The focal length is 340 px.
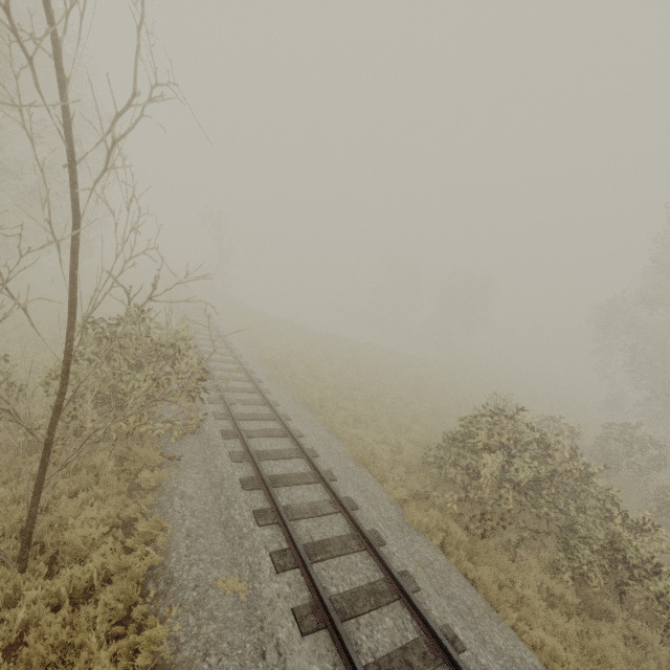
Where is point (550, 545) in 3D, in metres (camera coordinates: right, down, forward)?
(5.80, 5.69, 9.03)

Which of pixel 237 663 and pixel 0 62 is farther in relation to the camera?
pixel 0 62

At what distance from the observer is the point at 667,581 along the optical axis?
702 centimetres

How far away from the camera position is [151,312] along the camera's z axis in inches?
328

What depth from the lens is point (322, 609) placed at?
17.2 feet

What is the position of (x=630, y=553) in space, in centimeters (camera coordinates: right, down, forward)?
(636, 470, 721)

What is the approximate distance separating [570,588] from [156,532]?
29.4ft

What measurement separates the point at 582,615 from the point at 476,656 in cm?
400

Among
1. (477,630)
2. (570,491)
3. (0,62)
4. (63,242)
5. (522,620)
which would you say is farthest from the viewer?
(63,242)

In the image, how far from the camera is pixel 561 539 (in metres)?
8.56

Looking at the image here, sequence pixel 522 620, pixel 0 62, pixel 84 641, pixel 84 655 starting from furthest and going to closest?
pixel 0 62 → pixel 522 620 → pixel 84 641 → pixel 84 655

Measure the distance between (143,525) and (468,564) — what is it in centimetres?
688

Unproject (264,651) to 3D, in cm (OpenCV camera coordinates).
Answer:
(-98, 439, 464)

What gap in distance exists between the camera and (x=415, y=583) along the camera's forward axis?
20.5 feet

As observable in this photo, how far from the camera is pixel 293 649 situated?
466 cm

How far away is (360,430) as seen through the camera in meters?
12.3

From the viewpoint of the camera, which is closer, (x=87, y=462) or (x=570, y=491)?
(x=87, y=462)

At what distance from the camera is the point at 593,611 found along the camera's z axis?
24.5 ft

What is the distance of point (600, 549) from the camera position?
7797mm

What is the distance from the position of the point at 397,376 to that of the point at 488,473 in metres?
15.4

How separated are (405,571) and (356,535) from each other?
44.1 inches

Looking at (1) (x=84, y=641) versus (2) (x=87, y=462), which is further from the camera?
(2) (x=87, y=462)
